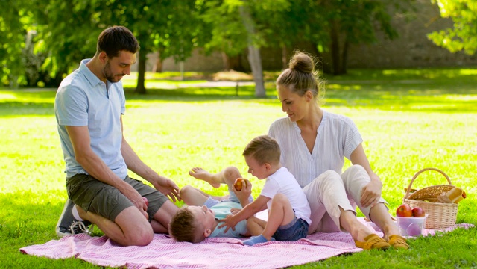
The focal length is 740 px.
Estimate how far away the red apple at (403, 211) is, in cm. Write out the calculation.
Edge pixels: (396, 210), (412, 210)
Physical size ≈ 11.5 cm
Size in the image = 412 - 396 = 16 px
Distance = focal length * physical size / size in the image = 740 * 11.5 / 16 = 531.9 cm
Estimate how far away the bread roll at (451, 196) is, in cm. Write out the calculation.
Edge pixels: (439, 201), (463, 190)
Physical size ≈ 19.9 cm
Size in the image = sqrt((463 - 439)^2 + (201 - 190)^2) = 26 px
Distance = focal length * physical size / size in the image = 740 * 19.9 / 26 = 566.4 cm
